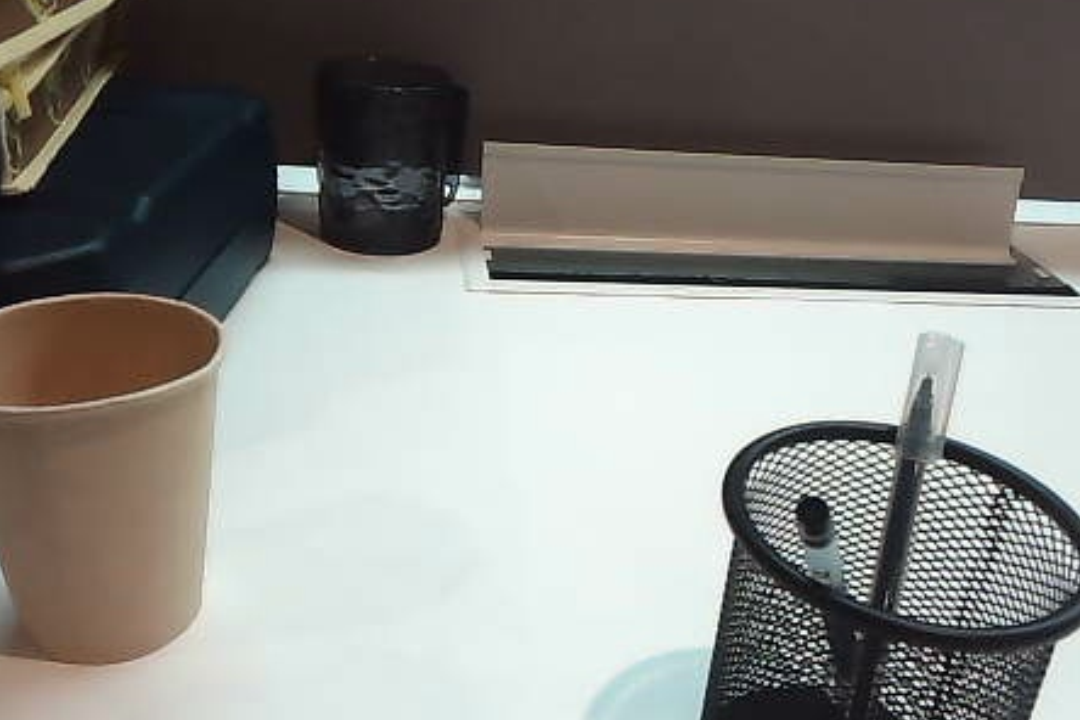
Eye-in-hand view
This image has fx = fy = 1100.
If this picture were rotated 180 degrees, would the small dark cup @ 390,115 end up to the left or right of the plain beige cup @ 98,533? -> Left.
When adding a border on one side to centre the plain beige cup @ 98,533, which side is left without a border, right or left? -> Right.
